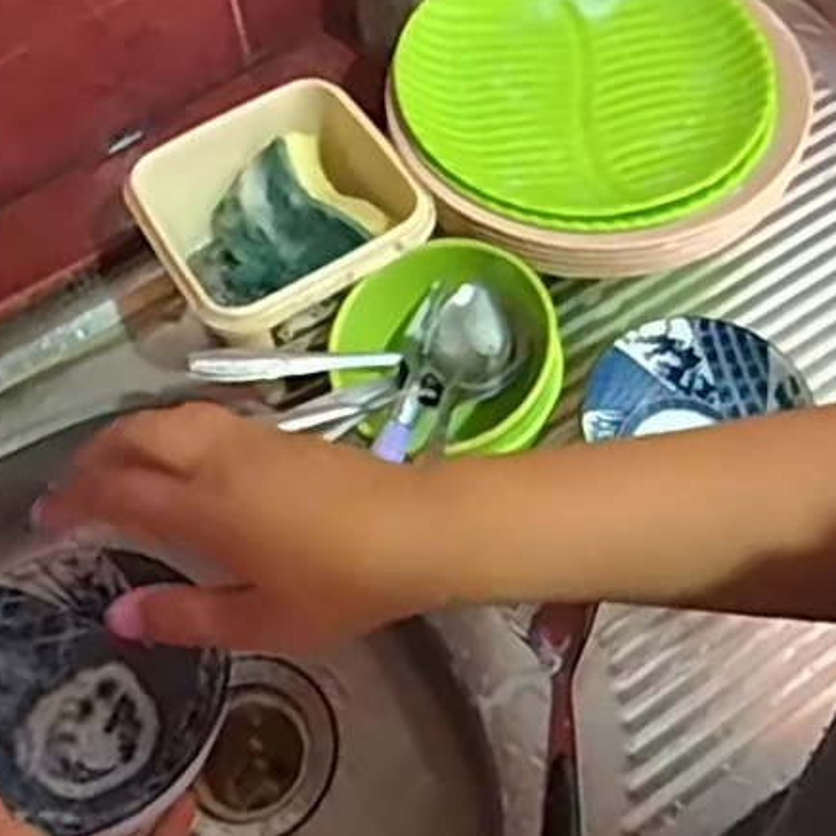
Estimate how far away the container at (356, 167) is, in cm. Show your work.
Opposite edges: (173, 283), (377, 128)
True size ≈ 13.7 cm
Size in the image = sqrt((377 - 173)^2 + (283 - 128)^2) = 256 px
Focal length ≈ 1200 px
Depth = focal length * true size / size in the image = 1200 * 13.7 / 256 = 64.2 cm
